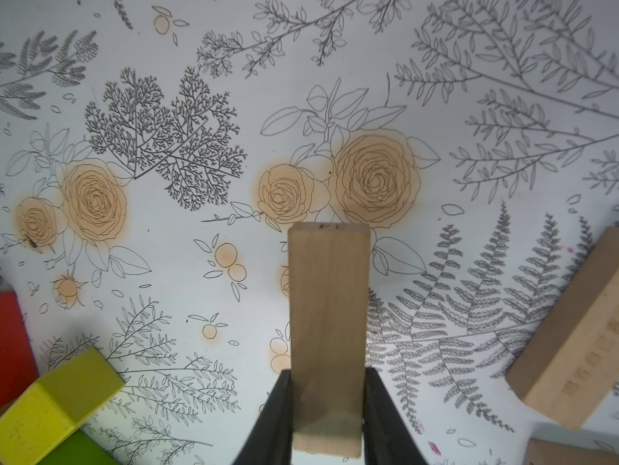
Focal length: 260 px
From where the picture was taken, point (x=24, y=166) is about 0.154 meters away.
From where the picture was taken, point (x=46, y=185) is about 0.153 meters away.
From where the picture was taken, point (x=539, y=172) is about 0.101 meters away.
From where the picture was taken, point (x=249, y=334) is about 0.141 meters away.
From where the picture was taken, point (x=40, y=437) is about 0.143 meters away.
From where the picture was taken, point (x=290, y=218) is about 0.126 meters away.
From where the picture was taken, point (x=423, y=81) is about 0.106 meters away.
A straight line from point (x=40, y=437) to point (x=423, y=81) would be 0.247 meters long.
